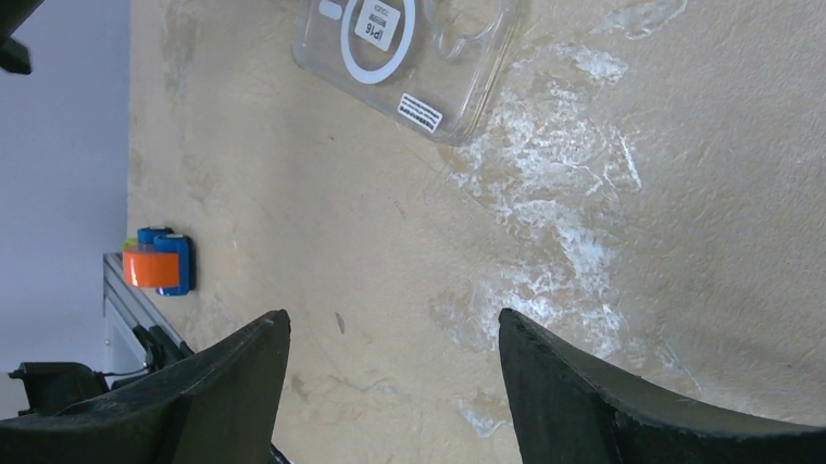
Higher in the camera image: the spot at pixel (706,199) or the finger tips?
the spot at pixel (706,199)
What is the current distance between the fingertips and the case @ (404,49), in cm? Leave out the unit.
16.1
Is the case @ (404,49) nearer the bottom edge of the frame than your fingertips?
no
